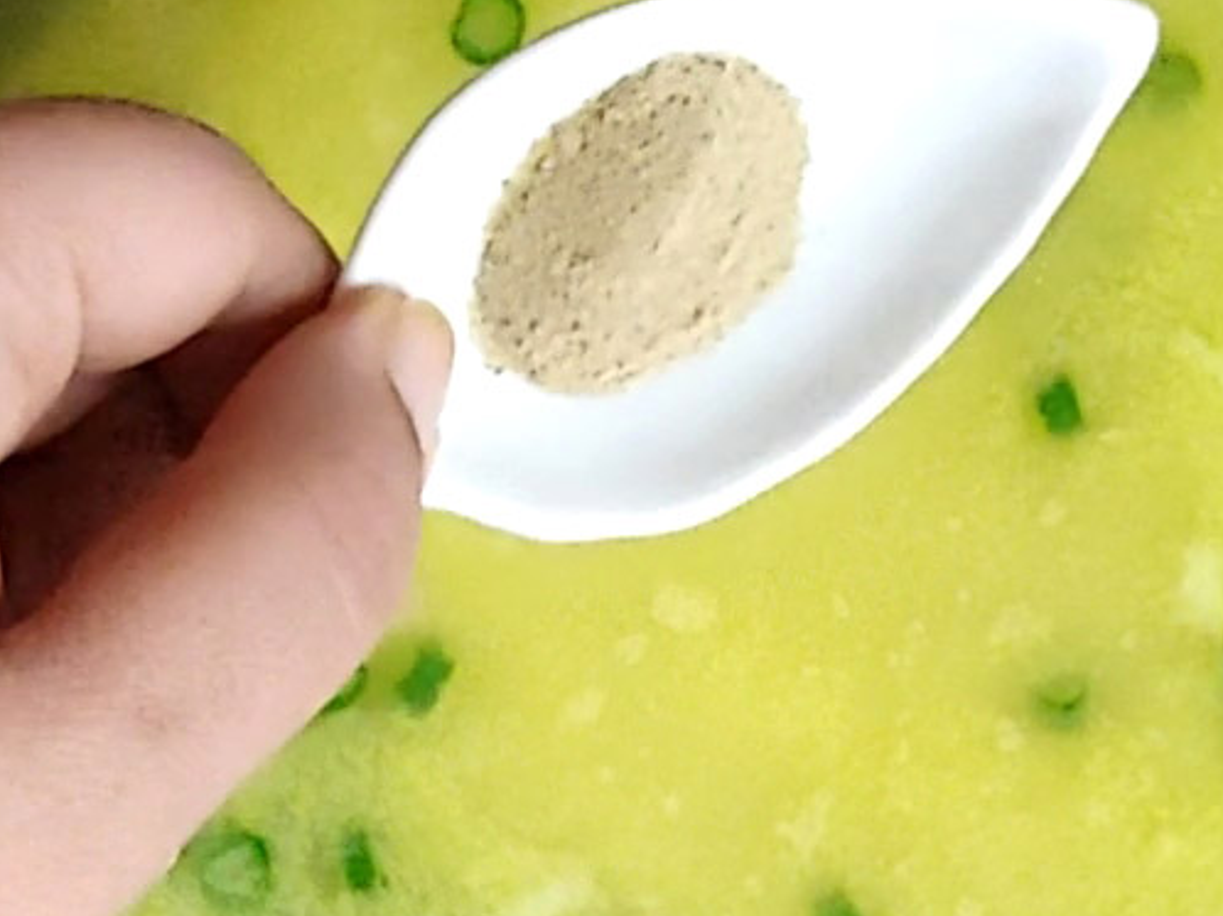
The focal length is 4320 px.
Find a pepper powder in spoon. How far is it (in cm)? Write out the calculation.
Location: (644, 224)
Endpoints: (502, 364), (782, 87)
Span in pixels = √((782 − 502)² + (364 − 87)²) = 394 px
True span ≈ 4.2 cm
Depth = focal length × true span ÷ span in pixels = 4320 × 4.2 ÷ 394 = 46.1 cm
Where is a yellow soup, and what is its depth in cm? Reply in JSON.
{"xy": [978, 661], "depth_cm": 48.3}
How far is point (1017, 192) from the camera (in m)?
0.471
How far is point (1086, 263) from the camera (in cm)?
48.7
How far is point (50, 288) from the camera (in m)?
0.402
